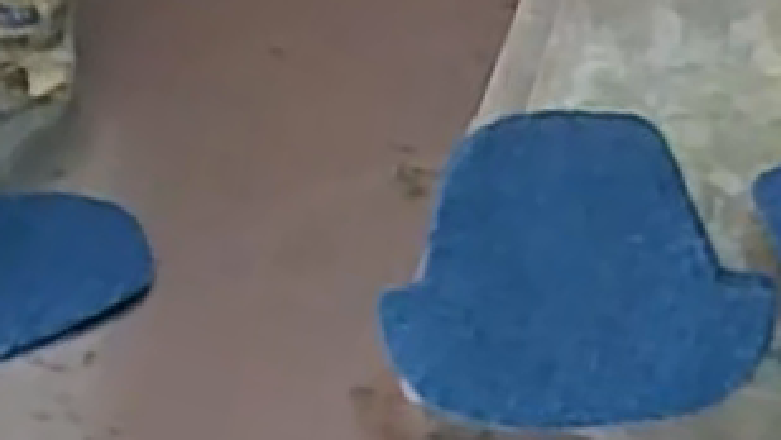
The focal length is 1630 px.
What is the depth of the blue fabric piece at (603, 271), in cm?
57.8
